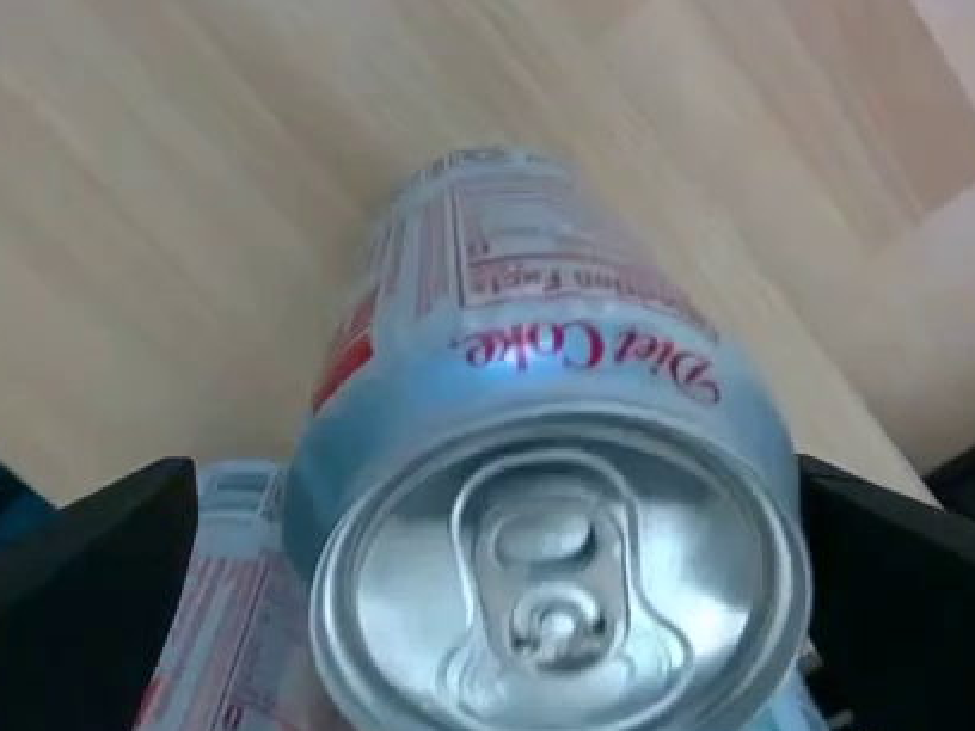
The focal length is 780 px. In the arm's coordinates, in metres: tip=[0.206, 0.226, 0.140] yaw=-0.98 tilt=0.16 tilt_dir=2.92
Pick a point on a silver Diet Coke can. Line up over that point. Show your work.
Silver Diet Coke can: at (548, 490)
Going straight down, the gripper lands at: (494, 502)
Gap right in the picture ~ 0.006 m
Gap up in the picture ~ 0.016 m
Picture right, in the arm's axes = (cos(yaw), sin(yaw)) = (cos(-0.98), sin(-0.98)) = (0.557, -0.830)
Picture up, in the arm's axes = (-sin(yaw), cos(yaw)) = (0.830, 0.557)
Move = gap right * picture right + gap up * picture up = 0.006 * (0.557, -0.830) + 0.016 * (0.830, 0.557) = (0.017, 0.004) m
Goal = tip + move = (0.206, 0.226) + (0.017, 0.004) = (0.223, 0.230) m
Distance to move = sqrt(0.017**2 + 0.004**2) = 0.017 m
Already lined up (within 0.02 m)? 0.017 < 0.02, so yes
